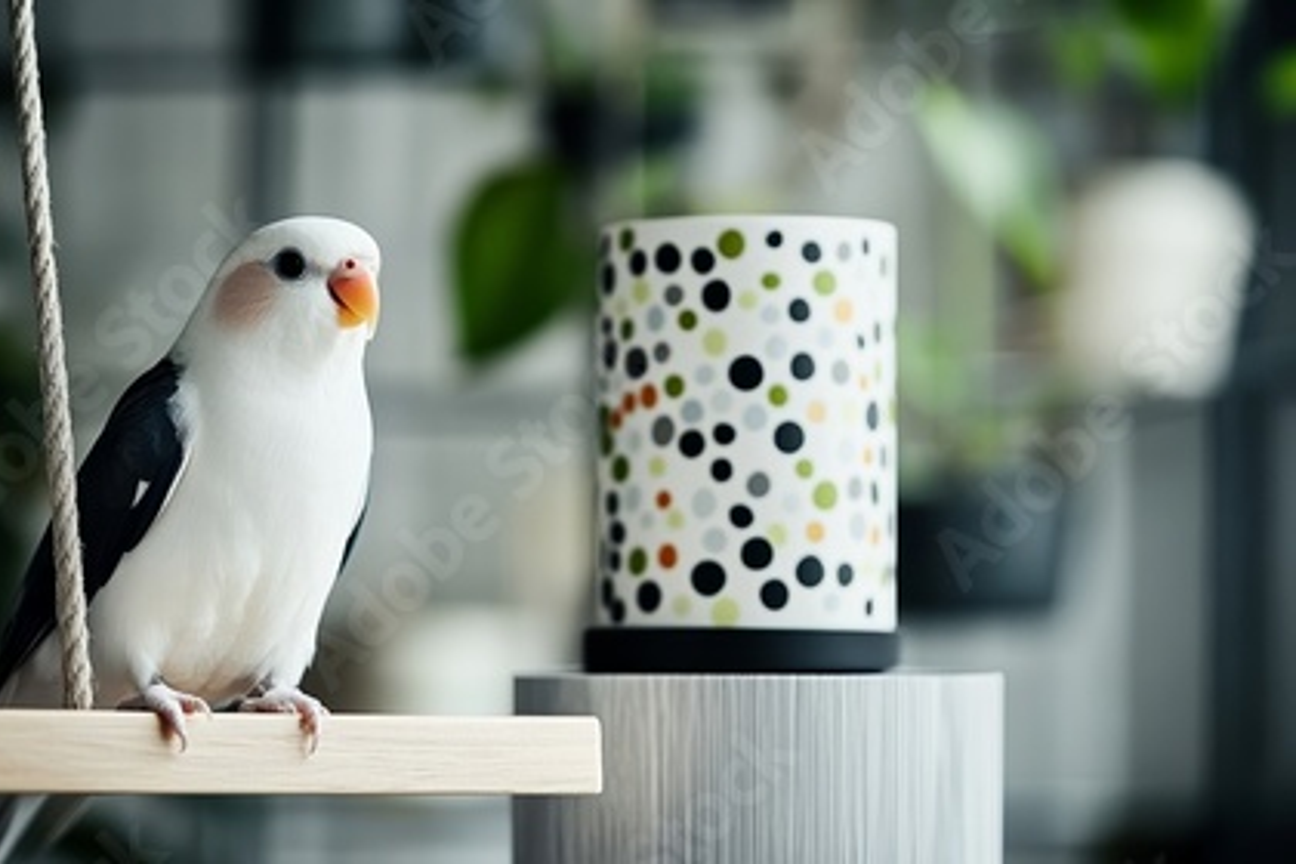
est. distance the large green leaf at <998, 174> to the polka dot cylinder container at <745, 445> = 682 mm
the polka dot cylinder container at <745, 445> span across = 95 mm
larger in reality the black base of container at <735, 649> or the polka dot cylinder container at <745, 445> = The polka dot cylinder container
